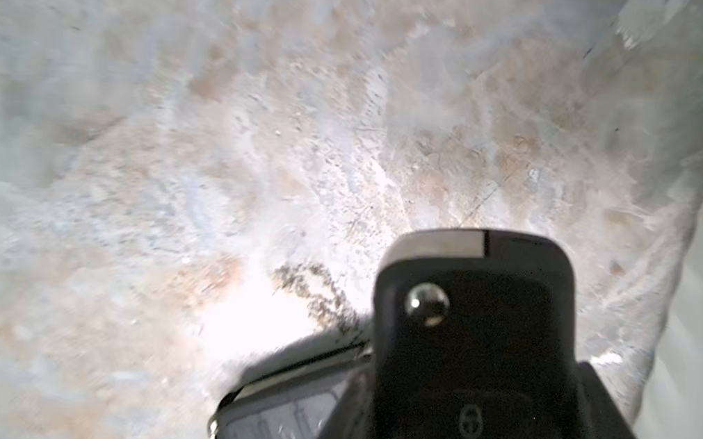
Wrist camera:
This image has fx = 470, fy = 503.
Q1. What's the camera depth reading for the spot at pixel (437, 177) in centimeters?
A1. Its depth is about 14.7cm.

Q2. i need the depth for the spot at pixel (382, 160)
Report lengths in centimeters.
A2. Close to 14.9cm.

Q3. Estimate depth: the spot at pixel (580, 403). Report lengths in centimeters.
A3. Its depth is about 7.9cm.

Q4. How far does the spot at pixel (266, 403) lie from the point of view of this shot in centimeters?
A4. Depth: 15.7cm.

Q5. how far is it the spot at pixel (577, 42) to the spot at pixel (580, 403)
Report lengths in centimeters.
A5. approx 10.1cm

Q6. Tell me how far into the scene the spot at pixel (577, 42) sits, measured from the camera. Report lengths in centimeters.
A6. Depth: 13.1cm.

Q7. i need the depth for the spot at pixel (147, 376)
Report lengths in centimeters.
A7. Approximately 17.5cm.

